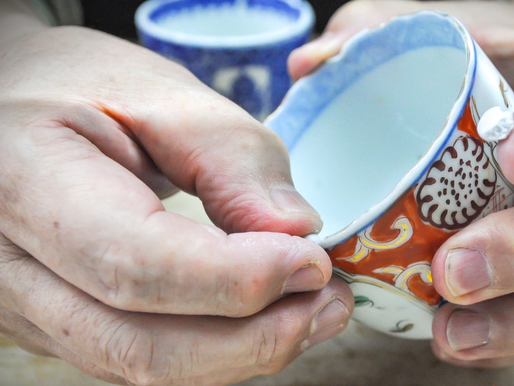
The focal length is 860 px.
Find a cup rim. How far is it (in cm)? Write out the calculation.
Location: (434, 143)
Opposite edges: (329, 247), (434, 12)
Size in pixels = sqrt((434 - 329)^2 + (247 - 12)^2) = 257 px
Actual size ≈ 5.9 cm
Depth = focal length * actual size / size in pixels = 860 * 5.9 / 257 = 19.7 cm
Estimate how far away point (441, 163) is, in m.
0.193
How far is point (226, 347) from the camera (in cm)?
20.2
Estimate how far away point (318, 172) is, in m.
0.265
